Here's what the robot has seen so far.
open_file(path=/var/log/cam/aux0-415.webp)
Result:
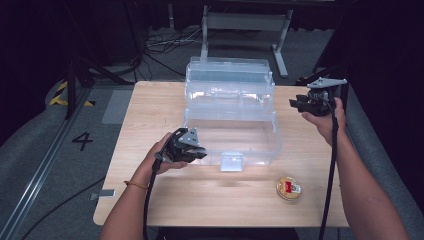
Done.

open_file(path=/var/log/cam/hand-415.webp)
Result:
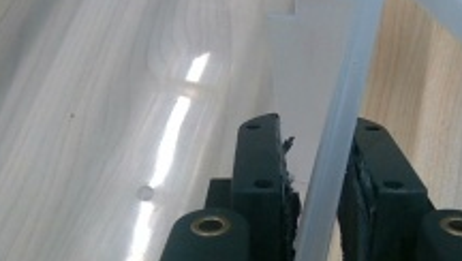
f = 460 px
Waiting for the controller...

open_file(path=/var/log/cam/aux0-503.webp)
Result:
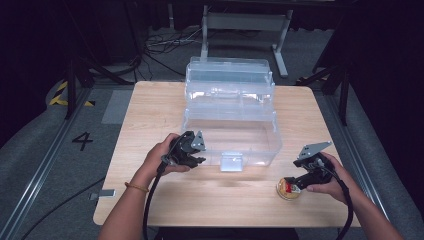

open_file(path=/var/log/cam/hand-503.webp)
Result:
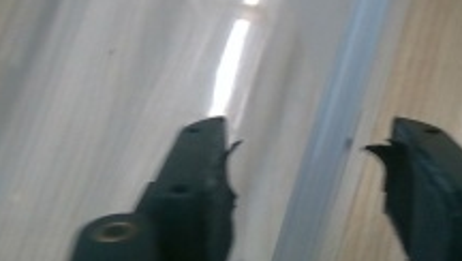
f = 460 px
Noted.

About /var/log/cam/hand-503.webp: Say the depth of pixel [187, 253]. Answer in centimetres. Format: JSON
{"answer_cm": 8.1}
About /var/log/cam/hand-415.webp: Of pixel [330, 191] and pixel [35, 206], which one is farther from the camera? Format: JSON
{"answer": "pixel [35, 206]"}
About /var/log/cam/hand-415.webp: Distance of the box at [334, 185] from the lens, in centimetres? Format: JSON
{"answer_cm": 8.9}
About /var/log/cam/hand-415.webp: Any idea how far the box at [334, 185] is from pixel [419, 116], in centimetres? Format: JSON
{"answer_cm": 11.0}
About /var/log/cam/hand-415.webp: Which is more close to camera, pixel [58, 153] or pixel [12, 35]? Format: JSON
{"answer": "pixel [58, 153]"}
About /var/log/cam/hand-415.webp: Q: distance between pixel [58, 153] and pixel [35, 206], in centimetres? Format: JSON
{"answer_cm": 2.4}
